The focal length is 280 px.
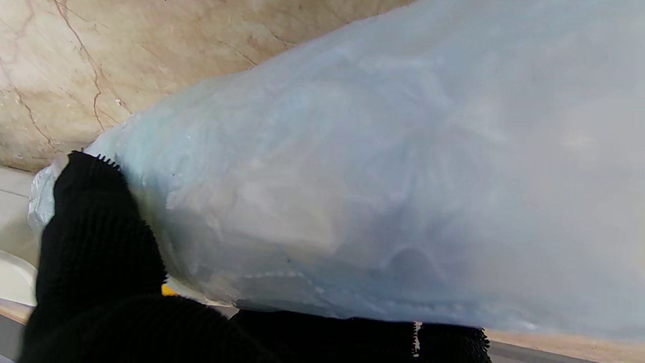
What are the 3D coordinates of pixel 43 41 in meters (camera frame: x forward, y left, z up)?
(0.139, 0.141, 0.077)

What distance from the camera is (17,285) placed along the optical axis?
0.277 meters

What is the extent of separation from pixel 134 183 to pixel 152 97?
0.087 meters

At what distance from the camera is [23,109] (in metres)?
0.199

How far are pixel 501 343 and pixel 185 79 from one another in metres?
0.490

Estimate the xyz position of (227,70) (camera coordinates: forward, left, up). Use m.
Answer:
(0.126, 0.041, 0.055)

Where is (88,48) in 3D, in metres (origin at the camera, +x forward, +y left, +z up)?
(0.136, 0.113, 0.071)

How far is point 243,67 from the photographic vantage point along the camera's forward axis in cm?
12.3

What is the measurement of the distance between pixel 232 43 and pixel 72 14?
78 mm

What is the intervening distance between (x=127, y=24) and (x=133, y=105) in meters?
0.056

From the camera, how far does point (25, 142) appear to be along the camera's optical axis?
0.243m

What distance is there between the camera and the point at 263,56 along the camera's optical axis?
116 millimetres

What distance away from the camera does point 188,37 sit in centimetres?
11.7

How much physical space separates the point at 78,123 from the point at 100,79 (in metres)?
0.066

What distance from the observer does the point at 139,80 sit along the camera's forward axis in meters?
0.145

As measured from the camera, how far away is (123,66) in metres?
0.140

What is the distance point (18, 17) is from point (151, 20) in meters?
0.080

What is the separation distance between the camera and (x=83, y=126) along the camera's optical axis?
197 millimetres

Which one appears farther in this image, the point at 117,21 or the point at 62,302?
the point at 117,21
